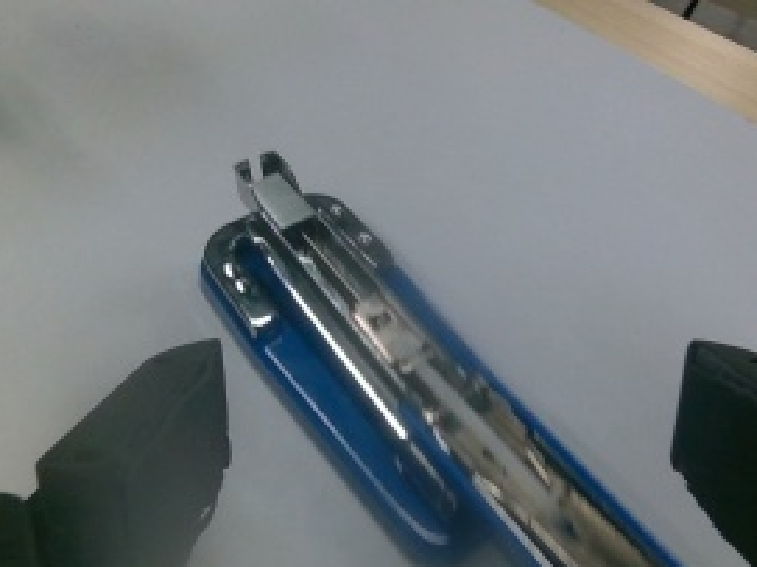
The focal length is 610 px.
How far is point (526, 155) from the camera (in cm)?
26.1
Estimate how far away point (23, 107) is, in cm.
28.1
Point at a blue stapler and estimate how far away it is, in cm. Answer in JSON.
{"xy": [465, 473], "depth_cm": 13.7}
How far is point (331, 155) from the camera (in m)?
0.26
